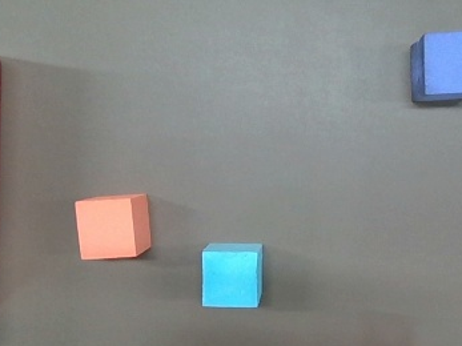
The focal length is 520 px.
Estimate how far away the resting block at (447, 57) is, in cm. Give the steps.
Real size ≈ 6.4 cm
Edges: (446, 32), (449, 98)
Size in pixels = sqrt((449 - 446)^2 + (98 - 32)^2) = 66 px
Distance = focal length * real size / size in pixels = 520 * 6.4 / 66 = 50.4 cm
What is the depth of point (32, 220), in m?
0.60
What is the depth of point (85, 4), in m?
0.56
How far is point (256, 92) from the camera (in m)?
0.57
